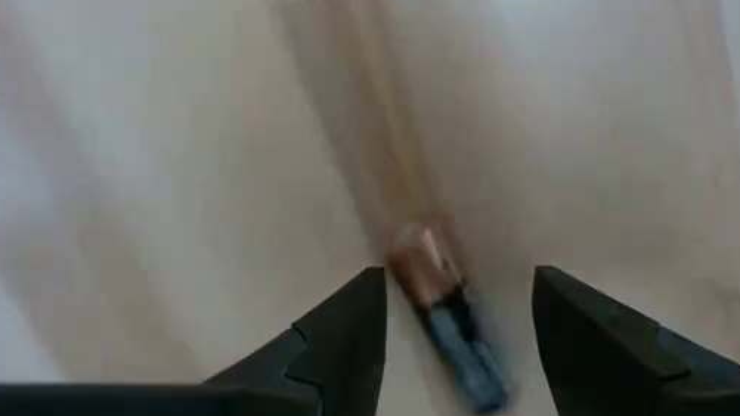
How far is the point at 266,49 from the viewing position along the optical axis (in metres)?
0.11

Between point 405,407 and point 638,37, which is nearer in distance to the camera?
point 638,37

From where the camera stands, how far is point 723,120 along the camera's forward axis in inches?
3.88

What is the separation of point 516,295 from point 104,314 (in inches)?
4.16

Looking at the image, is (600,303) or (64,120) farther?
(64,120)

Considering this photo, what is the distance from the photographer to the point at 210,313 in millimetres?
126

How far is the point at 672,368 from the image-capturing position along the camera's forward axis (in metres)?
0.06

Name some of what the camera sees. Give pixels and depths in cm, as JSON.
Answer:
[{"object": "copper-topped battery", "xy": [443, 314], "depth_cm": 11.9}]

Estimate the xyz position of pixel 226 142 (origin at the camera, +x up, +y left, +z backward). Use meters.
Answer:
(0.015, 0.033, -0.113)

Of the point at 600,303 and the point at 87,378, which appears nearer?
the point at 600,303

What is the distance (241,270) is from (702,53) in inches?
4.60

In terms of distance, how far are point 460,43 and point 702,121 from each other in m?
0.06

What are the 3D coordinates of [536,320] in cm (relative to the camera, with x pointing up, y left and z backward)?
(-2.4, -3.6, -10.0)

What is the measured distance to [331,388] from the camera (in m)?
0.06

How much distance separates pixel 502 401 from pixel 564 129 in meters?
0.07

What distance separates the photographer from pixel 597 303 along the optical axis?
0.08 metres

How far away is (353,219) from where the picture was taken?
11.5cm

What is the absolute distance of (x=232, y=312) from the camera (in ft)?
0.41
